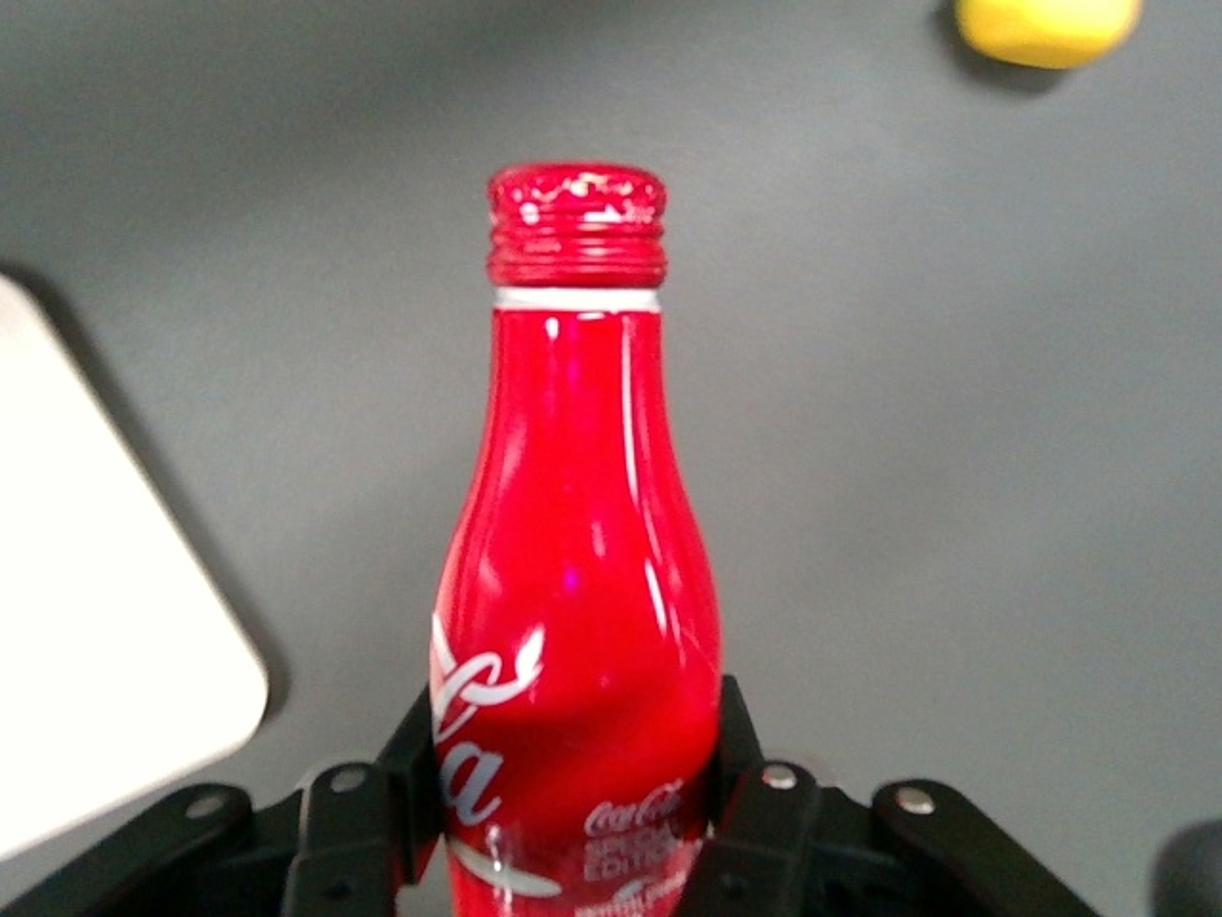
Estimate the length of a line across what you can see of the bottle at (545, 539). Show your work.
Actual span ≈ 3.8 cm
Edge pixels: (453, 539), (699, 539)
Apparent span = 699 − 453 = 246 px
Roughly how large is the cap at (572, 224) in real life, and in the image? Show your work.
Actual span ≈ 2.4 cm
Edge pixels: (492, 223), (662, 226)
Apparent span = √((662 − 492)² + (226 − 223)²) = 170 px
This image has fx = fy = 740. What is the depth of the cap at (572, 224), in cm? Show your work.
Depth = focal length × actual span / apparent span = 740 × 2.4 / 170 = 10.4 cm
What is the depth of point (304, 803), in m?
0.102
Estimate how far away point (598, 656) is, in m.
0.103
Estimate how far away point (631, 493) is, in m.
0.105
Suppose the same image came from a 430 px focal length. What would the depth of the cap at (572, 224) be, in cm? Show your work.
Depth = focal length × actual span / apparent span = 430 × 2.4 / 170 = 6.1 cm
